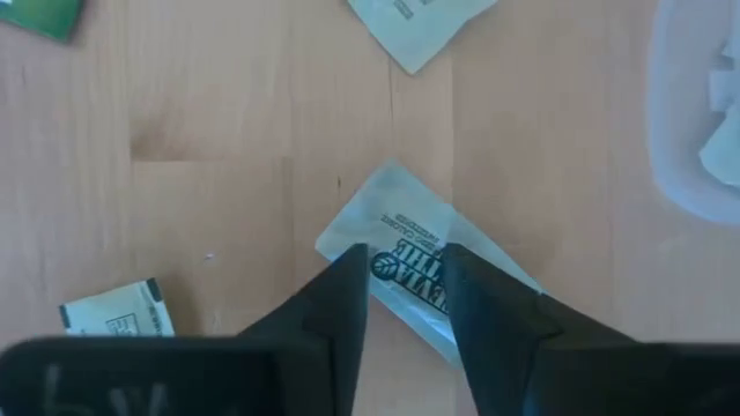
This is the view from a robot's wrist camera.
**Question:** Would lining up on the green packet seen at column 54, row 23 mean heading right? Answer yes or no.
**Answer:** No.

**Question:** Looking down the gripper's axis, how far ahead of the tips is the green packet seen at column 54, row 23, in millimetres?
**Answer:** 16 millimetres.

